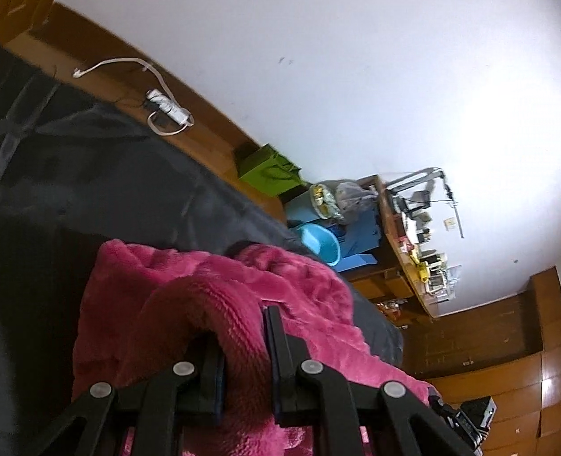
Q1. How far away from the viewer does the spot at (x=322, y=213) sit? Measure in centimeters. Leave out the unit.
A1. 163.8

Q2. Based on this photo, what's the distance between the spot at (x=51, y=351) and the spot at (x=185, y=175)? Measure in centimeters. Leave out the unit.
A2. 23.1

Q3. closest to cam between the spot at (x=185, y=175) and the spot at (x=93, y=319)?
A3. spot at (x=93, y=319)

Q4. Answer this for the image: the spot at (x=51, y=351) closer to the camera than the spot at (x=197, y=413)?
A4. nope

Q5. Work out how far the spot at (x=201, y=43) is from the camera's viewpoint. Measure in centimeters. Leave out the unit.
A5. 99.3

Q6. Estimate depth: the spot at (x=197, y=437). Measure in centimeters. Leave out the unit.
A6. 7.5

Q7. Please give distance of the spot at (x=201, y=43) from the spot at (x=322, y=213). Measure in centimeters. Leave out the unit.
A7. 114.3

